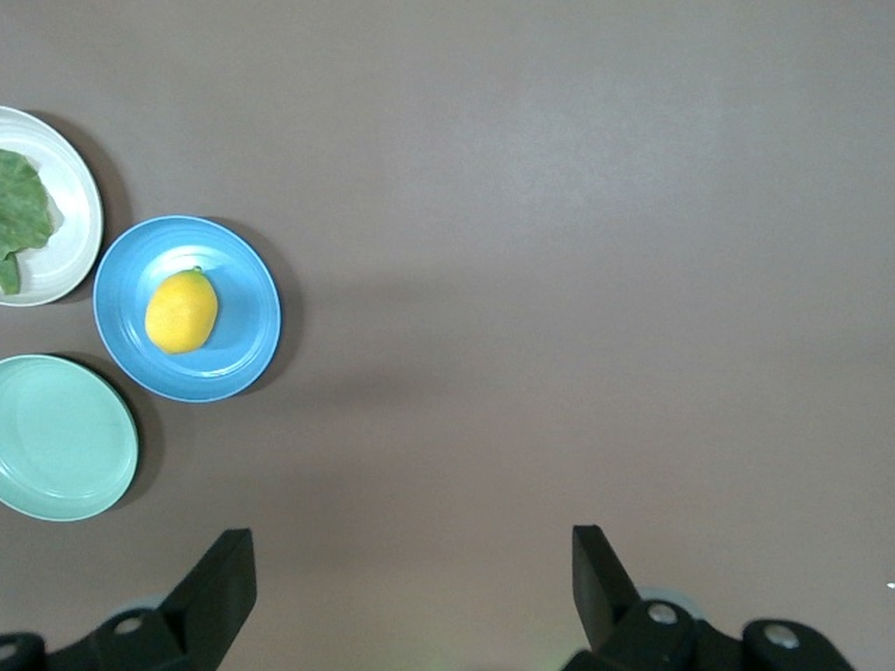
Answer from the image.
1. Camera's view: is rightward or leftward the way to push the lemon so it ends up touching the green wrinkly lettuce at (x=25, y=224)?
leftward
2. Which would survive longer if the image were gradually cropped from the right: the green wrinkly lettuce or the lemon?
the green wrinkly lettuce
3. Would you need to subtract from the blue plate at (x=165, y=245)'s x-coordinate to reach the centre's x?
no
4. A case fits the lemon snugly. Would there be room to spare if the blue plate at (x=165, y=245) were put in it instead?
no
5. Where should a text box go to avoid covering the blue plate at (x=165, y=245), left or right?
right
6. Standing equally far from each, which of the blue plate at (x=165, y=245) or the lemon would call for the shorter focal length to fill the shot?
the blue plate
